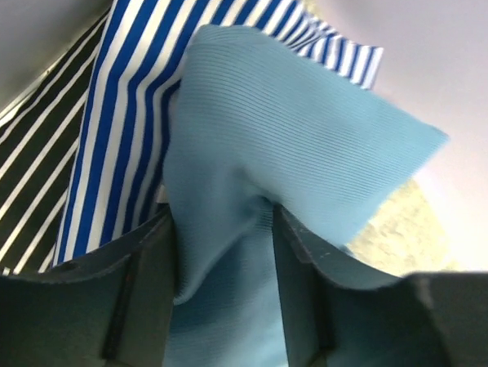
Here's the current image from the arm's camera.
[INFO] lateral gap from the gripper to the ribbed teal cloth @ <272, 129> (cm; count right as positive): 2
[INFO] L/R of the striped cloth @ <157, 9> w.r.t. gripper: left
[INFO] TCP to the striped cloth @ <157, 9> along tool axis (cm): 6
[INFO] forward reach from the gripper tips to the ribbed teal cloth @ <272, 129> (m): 0.02
